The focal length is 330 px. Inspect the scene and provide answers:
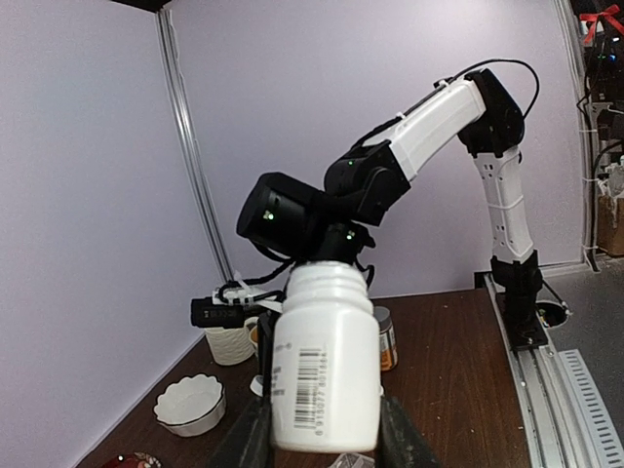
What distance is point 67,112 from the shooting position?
51.6cm

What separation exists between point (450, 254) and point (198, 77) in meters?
0.842

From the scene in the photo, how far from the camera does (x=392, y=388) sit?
19.39 inches

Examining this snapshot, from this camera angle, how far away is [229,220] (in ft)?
3.075

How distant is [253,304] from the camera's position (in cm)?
31.1

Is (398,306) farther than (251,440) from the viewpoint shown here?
Yes

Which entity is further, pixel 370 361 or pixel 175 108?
pixel 175 108

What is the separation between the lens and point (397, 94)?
685mm

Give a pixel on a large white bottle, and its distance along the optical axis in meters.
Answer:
[327, 366], 0.080 meters

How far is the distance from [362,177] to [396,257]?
54.0 centimetres

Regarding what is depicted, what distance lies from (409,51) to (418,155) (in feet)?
1.512

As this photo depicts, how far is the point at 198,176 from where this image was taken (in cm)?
90.0

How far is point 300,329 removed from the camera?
87 millimetres

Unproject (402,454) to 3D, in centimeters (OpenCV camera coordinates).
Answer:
(1.8, 4.7, 6.2)

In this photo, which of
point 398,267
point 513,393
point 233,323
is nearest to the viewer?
point 233,323

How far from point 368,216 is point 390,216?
49.4 centimetres

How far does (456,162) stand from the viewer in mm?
696

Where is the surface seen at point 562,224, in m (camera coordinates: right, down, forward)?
(0.590, -0.048, 0.656)
